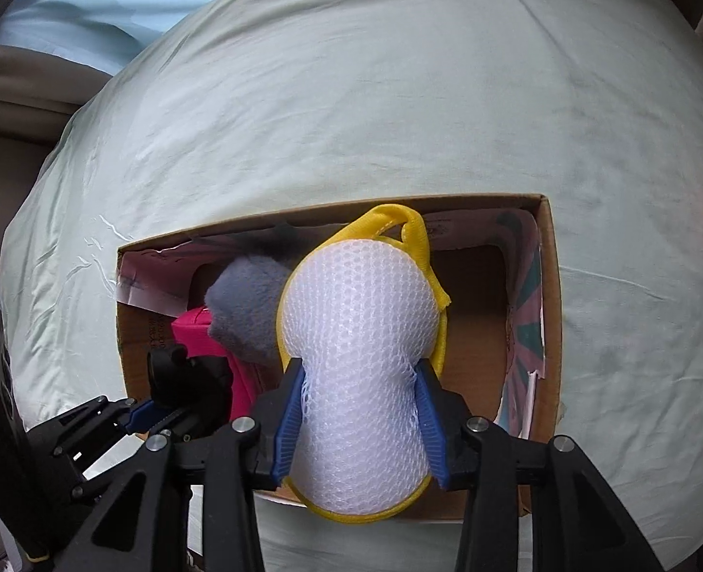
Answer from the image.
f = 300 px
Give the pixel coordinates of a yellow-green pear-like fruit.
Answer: no yellow-green pear-like fruit in view
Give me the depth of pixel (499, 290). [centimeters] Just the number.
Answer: 19.0
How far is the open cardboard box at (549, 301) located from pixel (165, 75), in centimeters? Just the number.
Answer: 58.4
